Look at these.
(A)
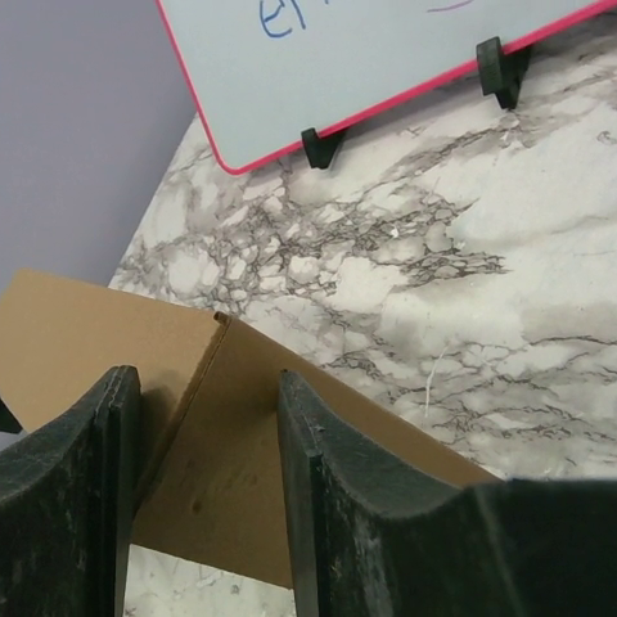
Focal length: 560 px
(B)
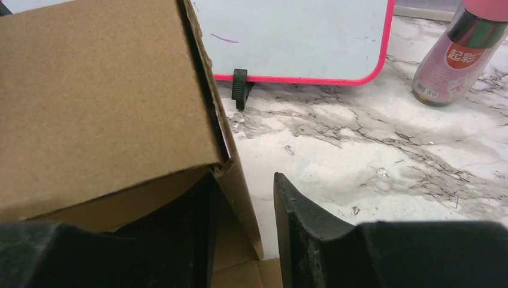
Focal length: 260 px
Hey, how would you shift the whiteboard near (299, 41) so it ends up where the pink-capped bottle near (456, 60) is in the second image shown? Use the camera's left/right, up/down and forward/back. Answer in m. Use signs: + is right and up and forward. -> [0.129, -0.026, -0.028]
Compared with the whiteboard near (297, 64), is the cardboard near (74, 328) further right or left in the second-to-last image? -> left
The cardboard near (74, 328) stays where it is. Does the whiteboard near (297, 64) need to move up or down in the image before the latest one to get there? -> down
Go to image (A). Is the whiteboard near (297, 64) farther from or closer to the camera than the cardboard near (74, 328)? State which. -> farther
